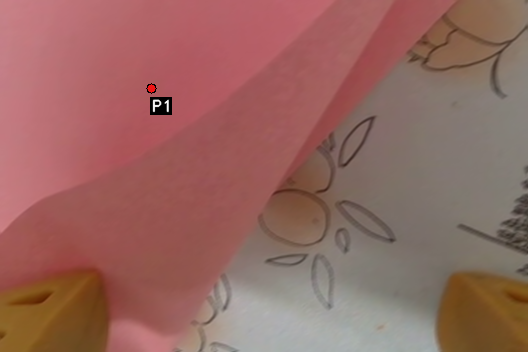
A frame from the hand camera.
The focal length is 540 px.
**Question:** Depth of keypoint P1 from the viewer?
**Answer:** 9 centimetres

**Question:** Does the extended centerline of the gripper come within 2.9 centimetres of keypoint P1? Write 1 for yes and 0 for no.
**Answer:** 0

